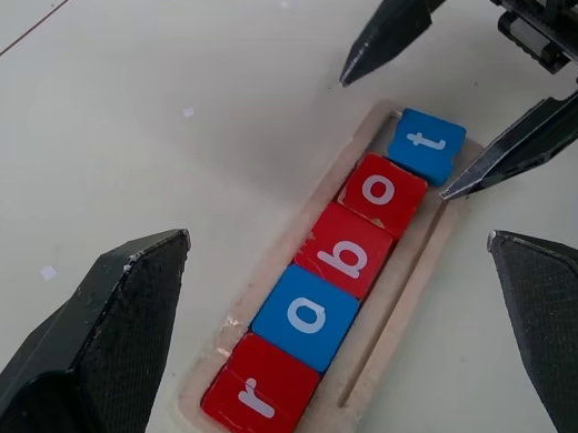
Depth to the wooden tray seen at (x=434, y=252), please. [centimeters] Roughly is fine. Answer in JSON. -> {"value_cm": 18}
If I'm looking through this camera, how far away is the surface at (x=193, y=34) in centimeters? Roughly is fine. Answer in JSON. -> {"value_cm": 22}
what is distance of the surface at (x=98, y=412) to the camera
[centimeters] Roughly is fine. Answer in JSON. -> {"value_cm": 6}
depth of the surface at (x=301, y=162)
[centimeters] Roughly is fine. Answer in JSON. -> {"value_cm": 19}
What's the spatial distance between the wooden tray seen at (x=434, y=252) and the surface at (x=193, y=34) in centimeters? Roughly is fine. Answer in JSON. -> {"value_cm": 16}
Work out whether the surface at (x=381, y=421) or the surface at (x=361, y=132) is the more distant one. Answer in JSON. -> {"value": "surface at (x=361, y=132)"}
